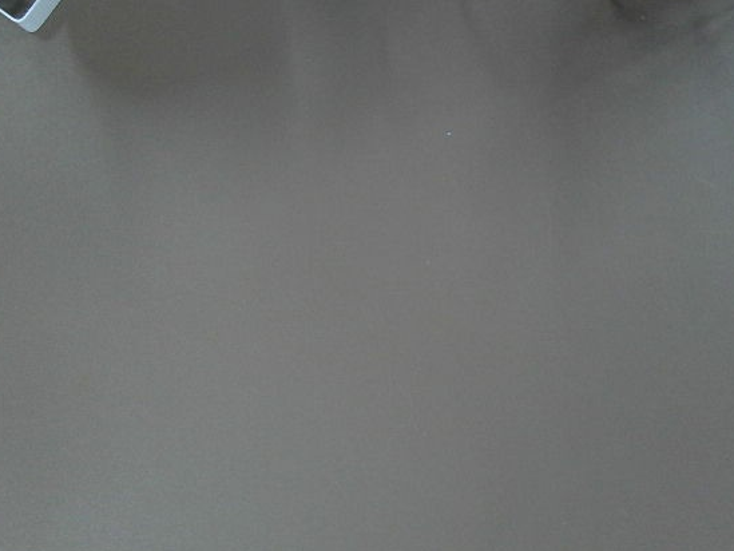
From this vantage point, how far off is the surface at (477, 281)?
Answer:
~344mm
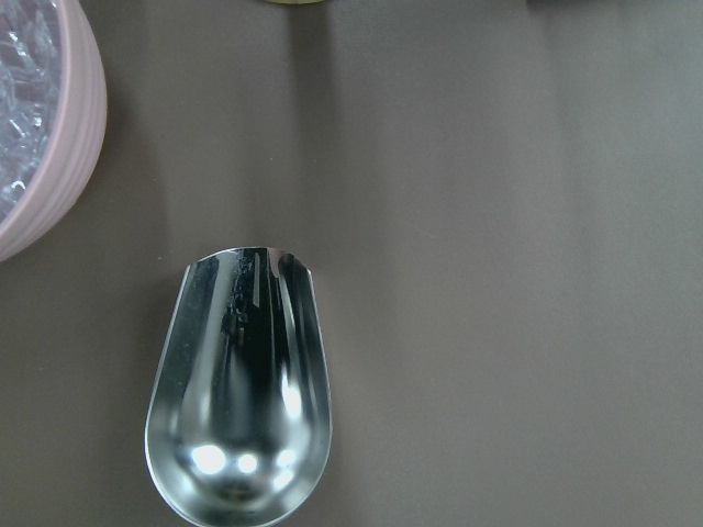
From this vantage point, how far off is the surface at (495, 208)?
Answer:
~300mm
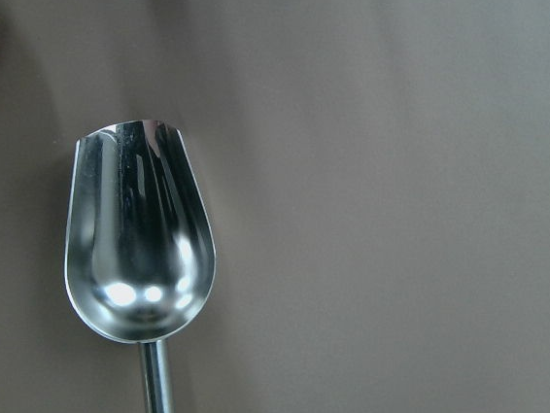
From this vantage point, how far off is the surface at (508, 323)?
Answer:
~344mm
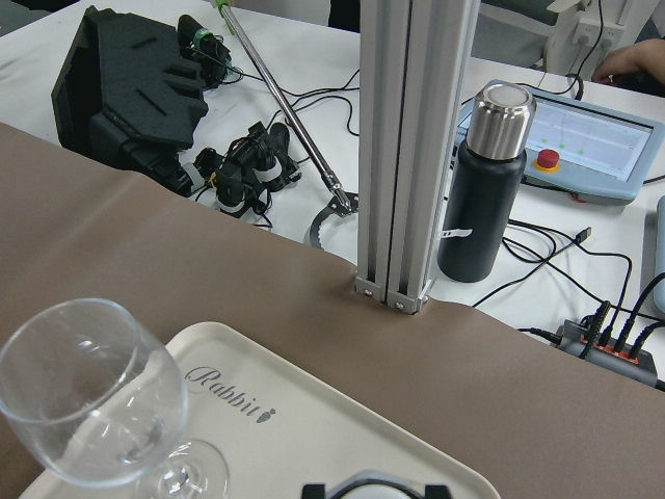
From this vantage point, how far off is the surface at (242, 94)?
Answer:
~933mm
